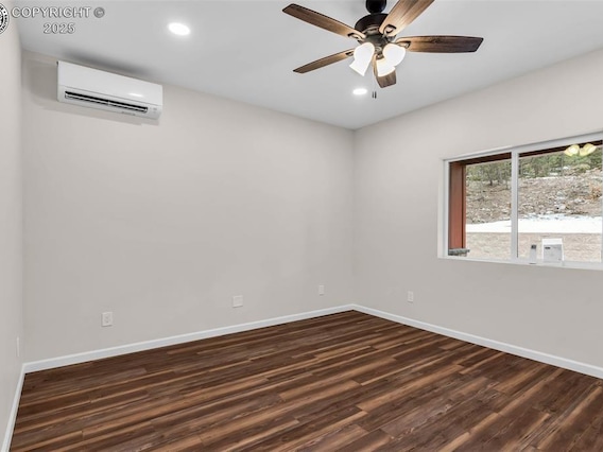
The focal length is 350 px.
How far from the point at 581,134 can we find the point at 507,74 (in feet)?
2.81

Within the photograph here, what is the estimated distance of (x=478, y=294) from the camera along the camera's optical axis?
366cm

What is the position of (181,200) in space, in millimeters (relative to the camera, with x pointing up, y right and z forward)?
(272, -1261, 3697)

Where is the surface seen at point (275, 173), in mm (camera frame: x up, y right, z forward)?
(660, -325, 4398)

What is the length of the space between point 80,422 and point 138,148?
2355 millimetres

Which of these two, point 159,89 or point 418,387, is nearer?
point 418,387

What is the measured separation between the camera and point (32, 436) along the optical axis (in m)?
2.05

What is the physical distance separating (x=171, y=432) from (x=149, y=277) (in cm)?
176

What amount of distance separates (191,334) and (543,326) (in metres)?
3.44

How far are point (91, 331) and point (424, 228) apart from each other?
3645mm

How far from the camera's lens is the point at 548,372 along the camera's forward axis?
114 inches

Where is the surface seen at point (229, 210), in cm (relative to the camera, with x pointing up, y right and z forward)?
(18, -82, 403)

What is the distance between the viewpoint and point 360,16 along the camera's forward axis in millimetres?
2452

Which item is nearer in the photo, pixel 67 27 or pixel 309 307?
pixel 67 27

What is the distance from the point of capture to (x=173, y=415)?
228cm

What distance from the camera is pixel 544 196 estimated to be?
331 cm

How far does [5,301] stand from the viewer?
2.00 m

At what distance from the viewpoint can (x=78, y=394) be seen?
8.44 feet

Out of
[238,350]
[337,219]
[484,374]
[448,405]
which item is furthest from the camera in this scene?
[337,219]

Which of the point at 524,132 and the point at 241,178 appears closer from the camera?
the point at 524,132

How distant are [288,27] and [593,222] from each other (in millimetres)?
3025

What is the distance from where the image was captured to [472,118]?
12.2 feet

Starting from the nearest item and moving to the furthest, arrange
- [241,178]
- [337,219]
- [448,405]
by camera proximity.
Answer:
[448,405]
[241,178]
[337,219]
